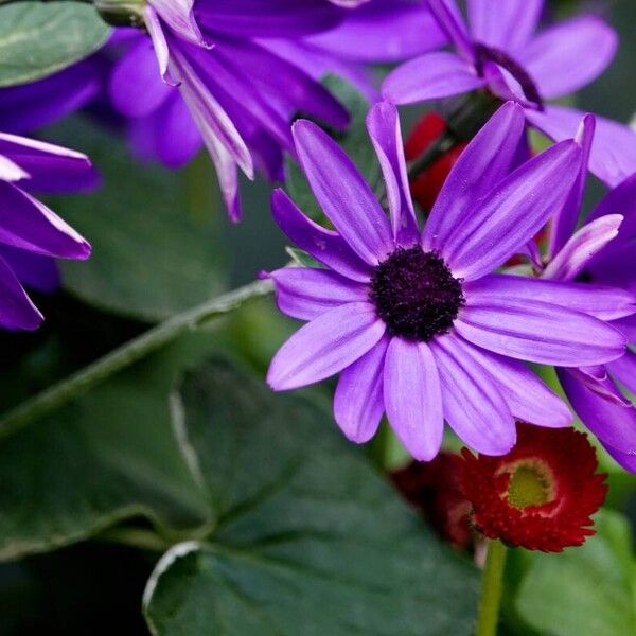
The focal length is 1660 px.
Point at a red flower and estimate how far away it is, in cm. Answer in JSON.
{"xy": [535, 490], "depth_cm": 23.8}
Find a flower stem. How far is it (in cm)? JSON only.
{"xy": [491, 589], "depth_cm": 24.7}
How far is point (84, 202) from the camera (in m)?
0.366
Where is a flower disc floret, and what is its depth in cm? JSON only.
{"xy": [416, 294], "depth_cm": 24.0}
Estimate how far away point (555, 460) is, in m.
0.236
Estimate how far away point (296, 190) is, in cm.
26.0
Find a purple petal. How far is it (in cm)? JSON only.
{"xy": [537, 333], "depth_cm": 23.0}
